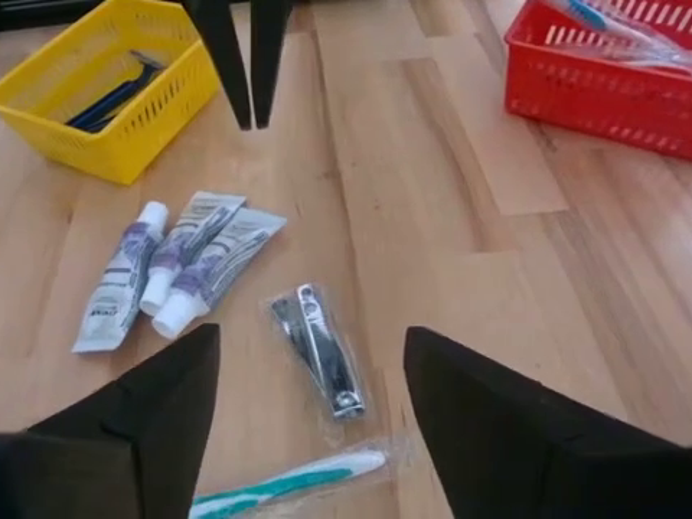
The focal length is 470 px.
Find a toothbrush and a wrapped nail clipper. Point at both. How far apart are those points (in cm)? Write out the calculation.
Toothbrush: pixel (281, 485), depth ≈ 19.8 cm
Wrapped nail clipper: pixel (319, 353), depth ≈ 23.6 cm
Difference across the image ≈ 5.2 cm
Depth difference = 23.6 - 19.8 = 3.8 cm
Distance = √(difference across the image² + depth difference²) = √(5.2² + 3.8²) = 6.4 cm
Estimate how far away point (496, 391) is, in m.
0.072
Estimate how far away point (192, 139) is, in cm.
35.3
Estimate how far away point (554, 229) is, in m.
0.275
